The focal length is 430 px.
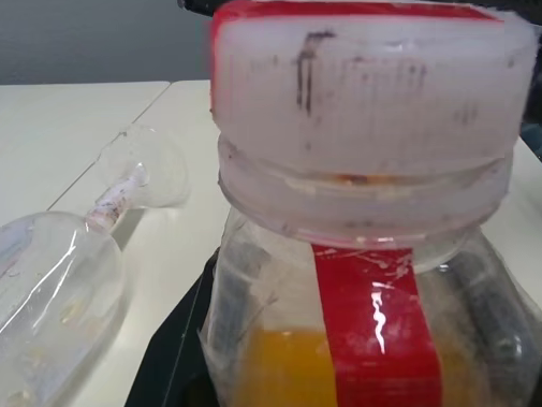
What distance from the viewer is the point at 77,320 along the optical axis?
0.758ft

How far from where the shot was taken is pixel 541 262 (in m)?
0.243

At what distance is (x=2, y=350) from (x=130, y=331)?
62 millimetres

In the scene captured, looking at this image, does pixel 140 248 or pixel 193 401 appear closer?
pixel 193 401

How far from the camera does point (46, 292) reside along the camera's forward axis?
0.735 feet

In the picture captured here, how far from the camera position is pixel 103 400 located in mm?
194

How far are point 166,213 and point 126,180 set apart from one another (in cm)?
4.3

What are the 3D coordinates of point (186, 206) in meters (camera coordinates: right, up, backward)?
(-0.064, -0.003, -0.325)

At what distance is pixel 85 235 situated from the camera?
229mm

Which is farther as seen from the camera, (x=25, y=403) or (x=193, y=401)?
(x=25, y=403)

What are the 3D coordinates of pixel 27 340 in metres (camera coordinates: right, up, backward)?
(-0.125, -0.071, -0.221)

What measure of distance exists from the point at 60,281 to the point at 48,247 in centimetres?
2.0

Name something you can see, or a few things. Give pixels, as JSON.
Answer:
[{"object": "orange drink", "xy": [288, 393]}, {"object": "wine glass", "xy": [42, 307]}]

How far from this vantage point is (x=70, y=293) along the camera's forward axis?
0.231 m

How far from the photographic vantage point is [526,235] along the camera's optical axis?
26.5 cm

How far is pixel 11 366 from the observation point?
0.691ft

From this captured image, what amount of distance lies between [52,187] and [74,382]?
22.1 centimetres

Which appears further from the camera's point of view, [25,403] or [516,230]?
[516,230]
